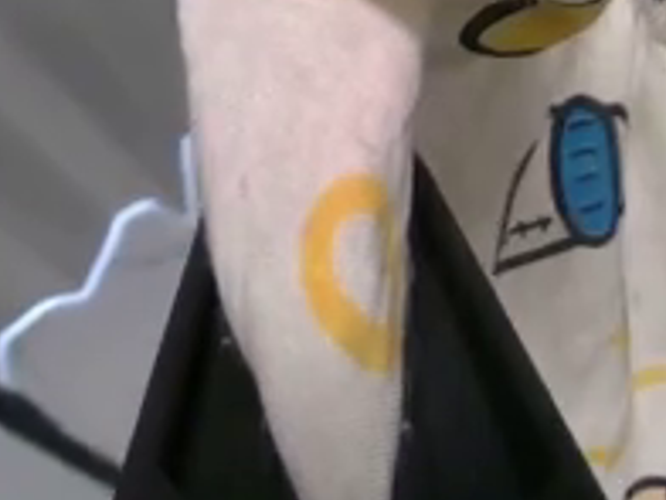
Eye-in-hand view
Along the viewing direction, how far away is point <69, 307>?
[A] 1.07m
[B] 1.56m
[C] 2.28m
[B]
Compute the depth of point <56, 25> in camera coordinates.
[A] 0.17m
[B] 0.34m
[C] 0.68m
[D] 1.36m
[D]
How far does the camera sit from point <52, 181>?
[A] 0.73m
[B] 0.18m
[C] 0.36m
[D] 1.48m
[D]
Estimate how far from the lens point <168, 209> is.
[A] 14.93m
[B] 1.58m
[C] 3.34m
[D] 7.06m
[B]
